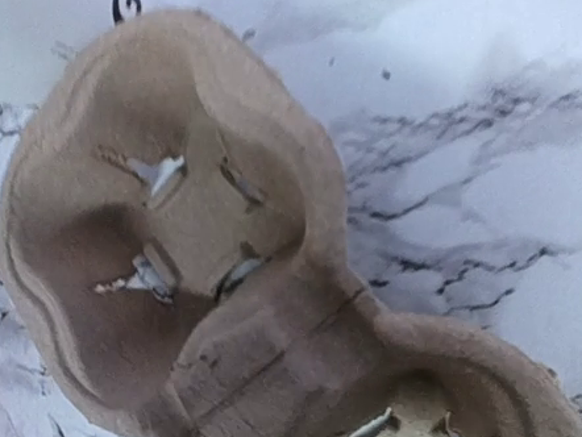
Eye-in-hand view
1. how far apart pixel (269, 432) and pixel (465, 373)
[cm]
approx 4.0cm
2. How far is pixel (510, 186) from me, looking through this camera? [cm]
12.2cm or so.
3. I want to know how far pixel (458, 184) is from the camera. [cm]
About 12.7cm.
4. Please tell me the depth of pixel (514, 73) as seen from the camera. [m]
It's roughly 0.124m from the lens.
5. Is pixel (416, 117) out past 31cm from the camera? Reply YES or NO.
NO
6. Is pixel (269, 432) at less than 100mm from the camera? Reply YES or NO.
YES
